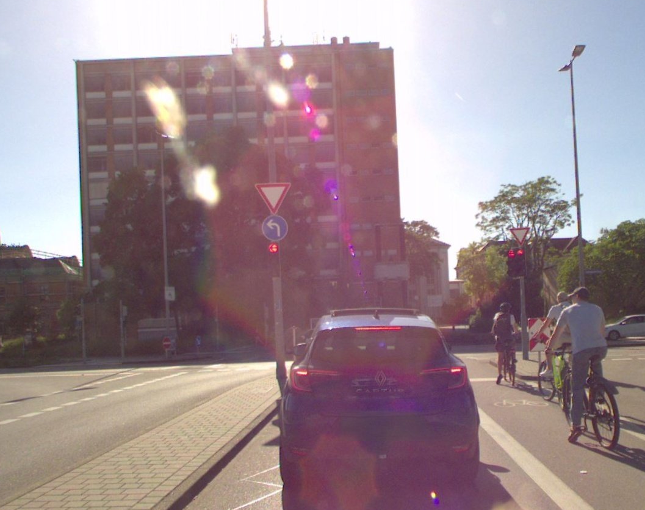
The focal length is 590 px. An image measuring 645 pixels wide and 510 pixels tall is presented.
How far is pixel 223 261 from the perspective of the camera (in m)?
57.0

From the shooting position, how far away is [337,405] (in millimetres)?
4861

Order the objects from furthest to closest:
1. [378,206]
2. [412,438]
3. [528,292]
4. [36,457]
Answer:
[378,206]
[528,292]
[36,457]
[412,438]

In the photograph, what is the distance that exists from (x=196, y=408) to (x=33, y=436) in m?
2.24

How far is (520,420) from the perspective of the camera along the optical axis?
795 centimetres

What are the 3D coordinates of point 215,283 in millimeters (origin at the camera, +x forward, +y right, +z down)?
(51352, -8949, 2538)

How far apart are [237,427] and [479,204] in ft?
211

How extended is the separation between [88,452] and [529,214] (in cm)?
6826

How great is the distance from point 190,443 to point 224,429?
33.3 inches

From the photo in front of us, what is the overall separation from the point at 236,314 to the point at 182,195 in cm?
1173

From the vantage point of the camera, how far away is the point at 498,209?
70.6 meters

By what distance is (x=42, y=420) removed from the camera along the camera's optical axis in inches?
394

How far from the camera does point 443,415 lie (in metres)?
4.83

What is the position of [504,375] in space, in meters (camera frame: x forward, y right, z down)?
(12.45, 3.99, 2.59)

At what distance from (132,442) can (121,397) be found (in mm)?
6518

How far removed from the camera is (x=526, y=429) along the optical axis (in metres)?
7.38

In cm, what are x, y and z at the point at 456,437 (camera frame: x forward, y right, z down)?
(469, 111, 148)

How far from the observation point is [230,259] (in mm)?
52000

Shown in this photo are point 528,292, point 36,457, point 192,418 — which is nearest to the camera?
point 36,457

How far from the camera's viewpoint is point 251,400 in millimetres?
9924

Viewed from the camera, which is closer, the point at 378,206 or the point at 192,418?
the point at 192,418

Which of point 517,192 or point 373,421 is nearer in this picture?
point 373,421

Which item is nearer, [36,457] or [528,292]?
[36,457]
